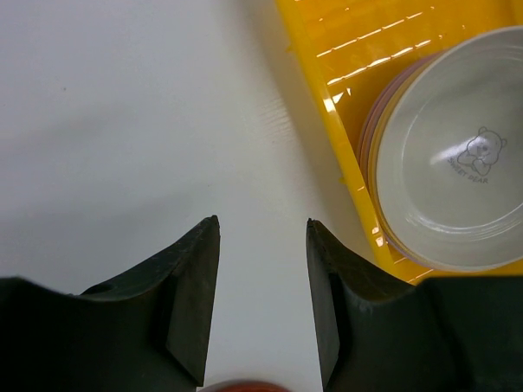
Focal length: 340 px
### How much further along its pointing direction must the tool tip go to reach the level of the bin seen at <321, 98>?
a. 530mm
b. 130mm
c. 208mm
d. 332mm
b

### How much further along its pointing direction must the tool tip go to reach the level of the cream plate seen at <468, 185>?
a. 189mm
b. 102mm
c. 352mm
b

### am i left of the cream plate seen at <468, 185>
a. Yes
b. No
a

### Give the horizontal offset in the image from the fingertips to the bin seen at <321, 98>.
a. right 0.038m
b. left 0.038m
a

